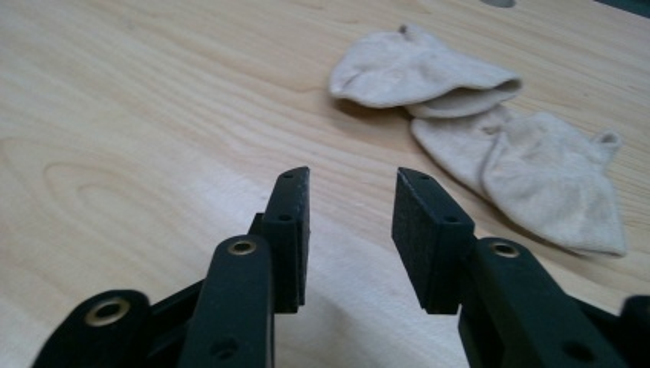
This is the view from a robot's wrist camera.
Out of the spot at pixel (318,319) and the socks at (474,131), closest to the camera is the spot at pixel (318,319).
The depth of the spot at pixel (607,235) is 15.2 centimeters.
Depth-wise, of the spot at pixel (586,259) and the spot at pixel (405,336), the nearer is the spot at pixel (405,336).
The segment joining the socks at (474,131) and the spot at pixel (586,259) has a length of 8.5 centimeters.
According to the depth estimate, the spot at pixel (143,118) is 17.7 centimeters from the camera.
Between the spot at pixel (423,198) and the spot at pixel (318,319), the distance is 7.0 centimeters.
